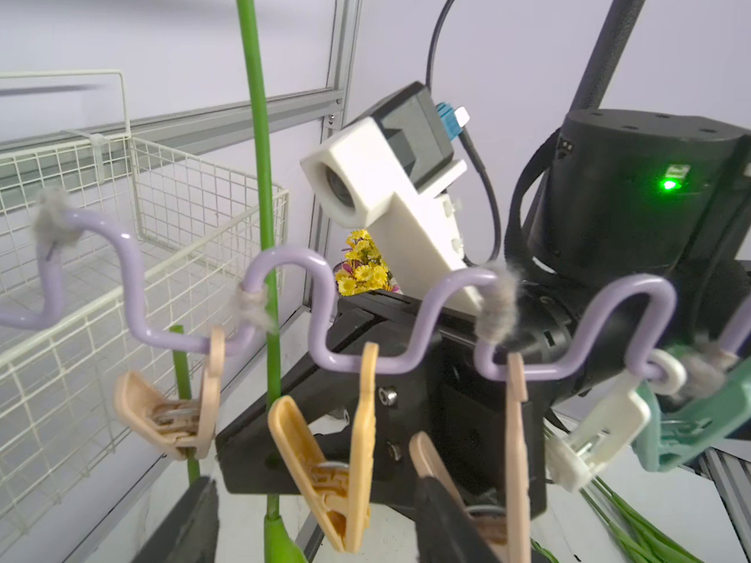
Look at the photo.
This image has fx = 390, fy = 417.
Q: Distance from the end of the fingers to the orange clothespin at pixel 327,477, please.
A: roughly 0.027 meters
